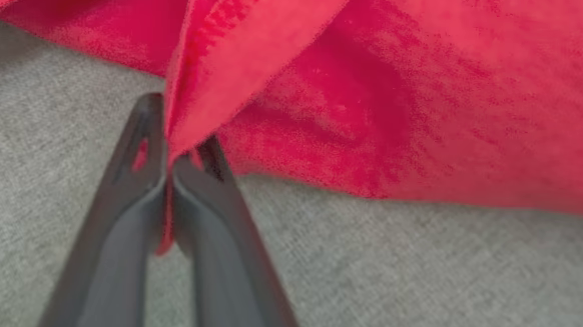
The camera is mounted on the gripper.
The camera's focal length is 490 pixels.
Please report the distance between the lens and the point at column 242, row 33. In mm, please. 97 millimeters
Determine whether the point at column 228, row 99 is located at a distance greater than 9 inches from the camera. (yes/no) no
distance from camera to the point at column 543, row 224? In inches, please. 5.8 inches
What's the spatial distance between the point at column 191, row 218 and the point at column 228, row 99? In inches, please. 1.1 inches
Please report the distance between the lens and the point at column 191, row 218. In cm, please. 8.0 centimeters
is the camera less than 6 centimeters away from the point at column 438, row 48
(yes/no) no
